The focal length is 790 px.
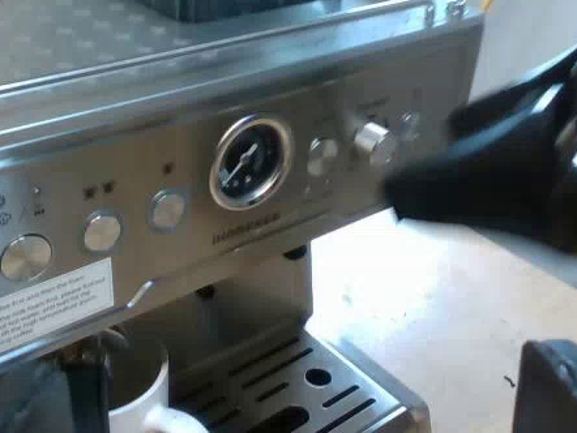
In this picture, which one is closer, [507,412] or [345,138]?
[345,138]

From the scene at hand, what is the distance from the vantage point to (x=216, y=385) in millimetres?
538

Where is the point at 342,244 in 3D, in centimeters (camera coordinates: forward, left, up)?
(80.3, -5.5, -2.9)

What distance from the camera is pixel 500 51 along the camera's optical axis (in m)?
1.410

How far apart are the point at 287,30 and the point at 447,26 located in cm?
8.8

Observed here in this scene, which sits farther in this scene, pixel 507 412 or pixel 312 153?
pixel 507 412

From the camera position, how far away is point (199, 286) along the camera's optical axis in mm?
349

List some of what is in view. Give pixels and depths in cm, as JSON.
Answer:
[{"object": "buttons", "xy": [102, 228], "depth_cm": 29.9}, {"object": "round gauge", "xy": [251, 161], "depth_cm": 34.2}, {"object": "white sticker", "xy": [24, 312], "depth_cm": 29.0}, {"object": "espresso machine", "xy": [169, 97], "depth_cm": 29.8}]

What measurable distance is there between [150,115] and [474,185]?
4.86 inches

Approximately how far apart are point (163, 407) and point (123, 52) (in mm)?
185

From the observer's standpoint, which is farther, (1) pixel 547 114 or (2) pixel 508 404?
(2) pixel 508 404

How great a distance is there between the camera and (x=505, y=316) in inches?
28.59

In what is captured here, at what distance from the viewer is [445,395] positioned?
2.072ft

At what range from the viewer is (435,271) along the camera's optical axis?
776 millimetres

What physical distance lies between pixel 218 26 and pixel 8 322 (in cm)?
16.4

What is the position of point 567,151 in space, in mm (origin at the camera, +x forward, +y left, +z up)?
(268, -93, 21)

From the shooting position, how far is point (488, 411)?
62.0cm

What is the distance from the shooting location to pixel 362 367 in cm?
56.6
